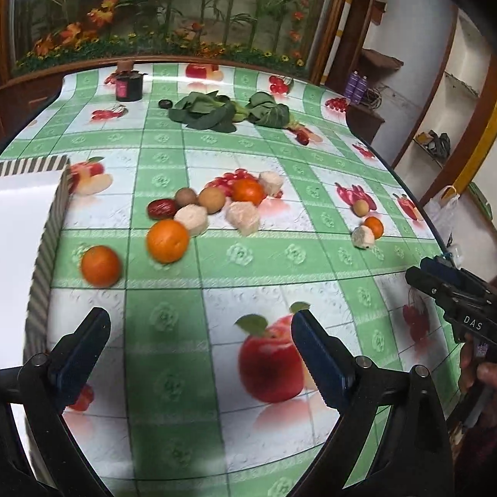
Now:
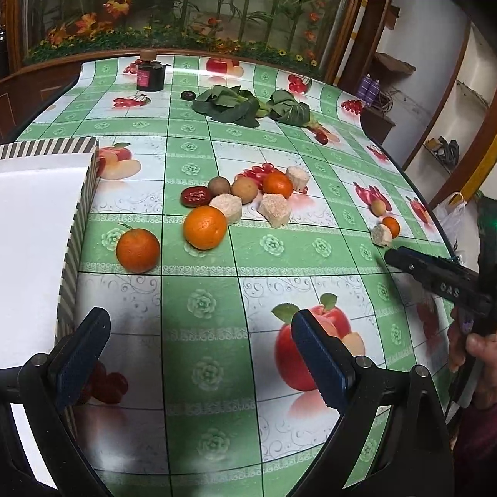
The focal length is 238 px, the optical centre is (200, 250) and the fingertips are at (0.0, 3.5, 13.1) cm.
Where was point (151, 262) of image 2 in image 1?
[114, 277]
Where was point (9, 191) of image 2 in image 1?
out of view
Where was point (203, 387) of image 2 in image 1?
[165, 398]
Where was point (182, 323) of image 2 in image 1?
[144, 336]
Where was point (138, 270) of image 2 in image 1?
[103, 285]
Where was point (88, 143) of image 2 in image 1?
[61, 161]
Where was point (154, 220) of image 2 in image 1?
[122, 234]
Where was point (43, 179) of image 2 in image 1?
[16, 199]
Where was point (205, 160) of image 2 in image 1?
[176, 170]
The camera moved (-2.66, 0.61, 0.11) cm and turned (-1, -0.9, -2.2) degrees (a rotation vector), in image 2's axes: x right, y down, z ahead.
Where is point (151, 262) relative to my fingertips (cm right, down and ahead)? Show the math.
Match in image 1: (114, 277)
Lens distortion: too large to triangulate
Depth by eye ≈ 16.1 cm
Right of the camera = (x - centre x) * depth / focal length = (151 - 200) * 16.1 / 238 = -3.3 cm
Down from the camera = (y - centre y) * depth / focal length = (262 - 250) * 16.1 / 238 = 0.8 cm
Offset = (right, down, depth) - fingertips = (-3.3, 0.8, 16.1) - (0.0, 3.5, 13.1) = (-3.3, -2.7, 3.0) cm
Would the fingertips close on that exact spot? no
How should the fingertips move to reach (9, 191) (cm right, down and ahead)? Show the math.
Match in image 1: out of view, so can't triangulate
Depth by eye ≈ 18.6 cm
Right of the camera ≈ -20.5 cm
Down from the camera ≈ -6.3 cm
Offset = (right, down, depth) - fingertips = (-20.5, -6.3, 18.6) - (0.0, 3.5, 13.1) = (-20.5, -9.8, 5.5) cm
Would the fingertips close on that exact spot? no
